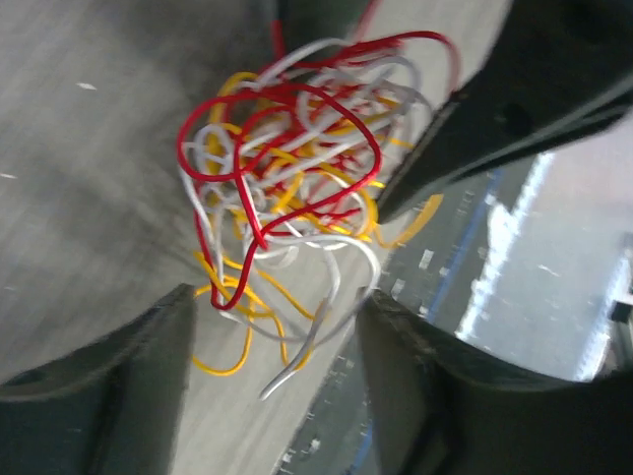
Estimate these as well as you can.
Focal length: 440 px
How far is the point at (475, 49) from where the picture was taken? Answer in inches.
10.8 inches
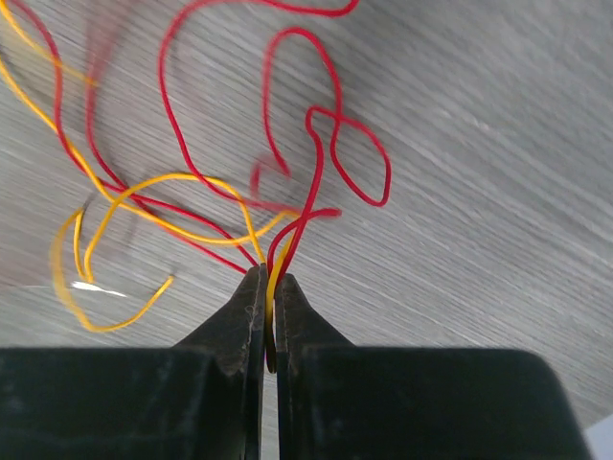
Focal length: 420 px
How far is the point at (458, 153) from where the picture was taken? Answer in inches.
6.5 inches
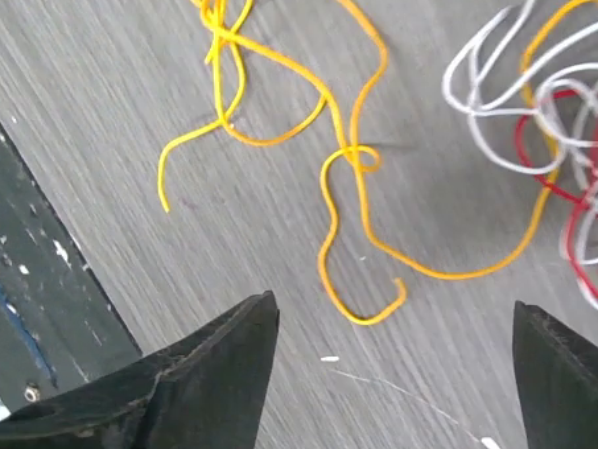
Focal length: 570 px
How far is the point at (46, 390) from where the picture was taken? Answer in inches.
13.2 inches
